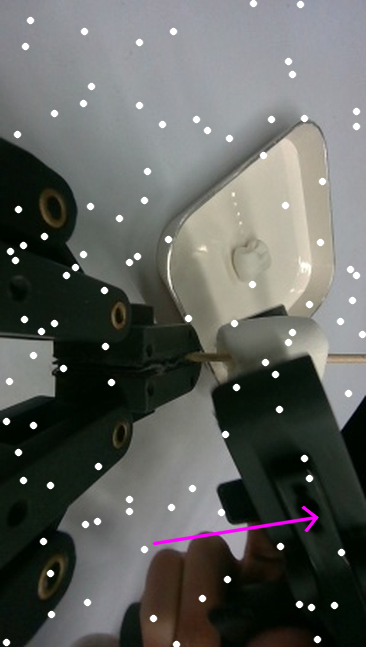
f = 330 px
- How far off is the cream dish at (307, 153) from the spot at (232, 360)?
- distance from the spot at (232, 360) to the cream dish at (307, 153) is roughly 0.192 meters
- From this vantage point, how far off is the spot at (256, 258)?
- The distance from the camera to the spot at (256, 258) comes out to 0.220 meters.
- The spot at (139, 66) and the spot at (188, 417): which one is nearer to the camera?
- For the spot at (139, 66) versus the spot at (188, 417), closer to the camera is the spot at (139, 66).
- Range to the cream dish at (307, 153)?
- In this image, the depth of the cream dish at (307, 153) is roughly 0.225 meters.
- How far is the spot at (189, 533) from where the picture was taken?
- The spot at (189, 533) has a depth from the camera of 0.312 meters.
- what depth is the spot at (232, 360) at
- In camera coordinates, the spot at (232, 360) has a depth of 0.100 meters.
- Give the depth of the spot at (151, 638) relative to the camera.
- As far as I can tell, the spot at (151, 638) is 0.118 meters from the camera.
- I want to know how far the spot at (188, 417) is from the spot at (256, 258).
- The direct distance between the spot at (188, 417) and the spot at (256, 258) works out to 0.126 meters.
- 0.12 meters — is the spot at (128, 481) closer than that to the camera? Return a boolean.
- False
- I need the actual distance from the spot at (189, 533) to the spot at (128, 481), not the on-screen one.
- Measured point to point, the spot at (189, 533) and the spot at (128, 481) are 0.128 meters apart.
